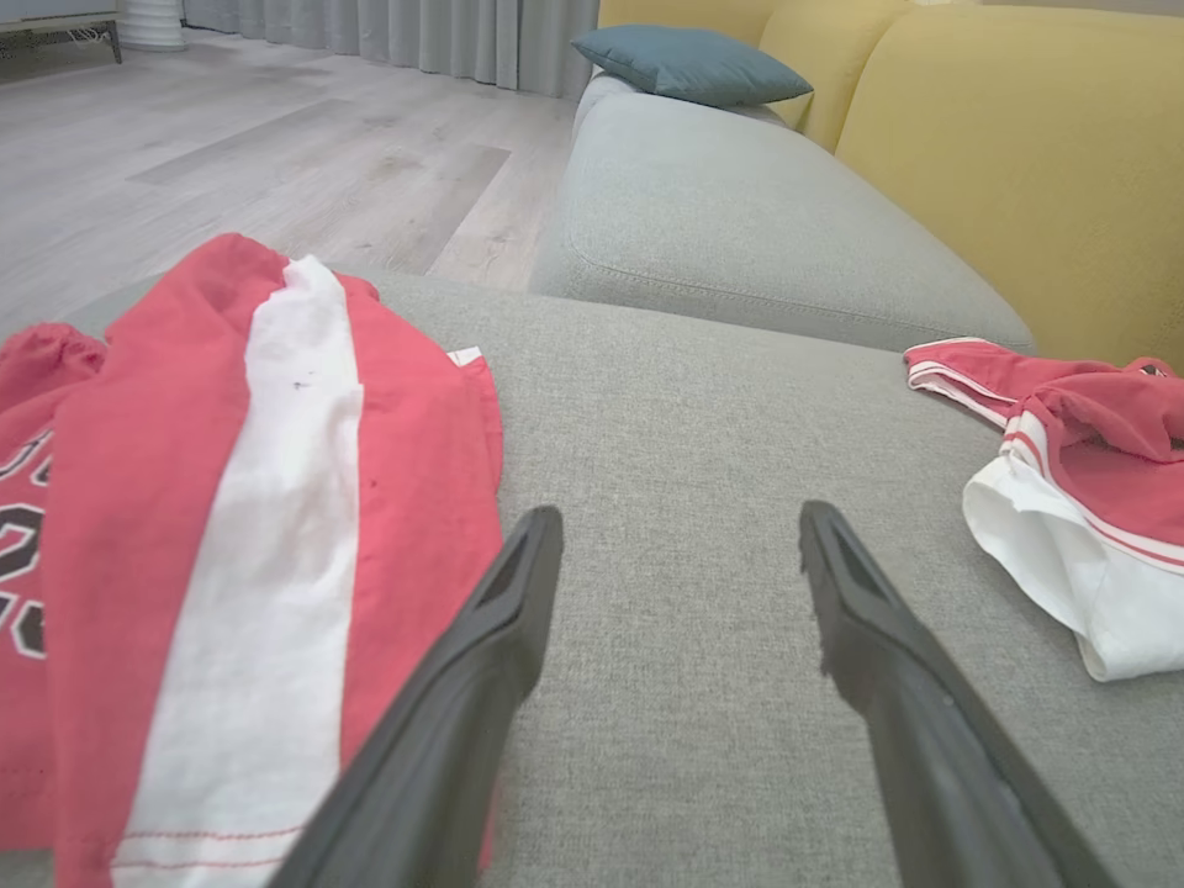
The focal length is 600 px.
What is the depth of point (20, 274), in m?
0.909
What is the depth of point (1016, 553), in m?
0.231
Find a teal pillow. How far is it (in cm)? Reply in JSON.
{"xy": [685, 63], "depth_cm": 141.4}
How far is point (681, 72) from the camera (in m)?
1.393
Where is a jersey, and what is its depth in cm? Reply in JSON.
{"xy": [268, 448], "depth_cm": 16.7}
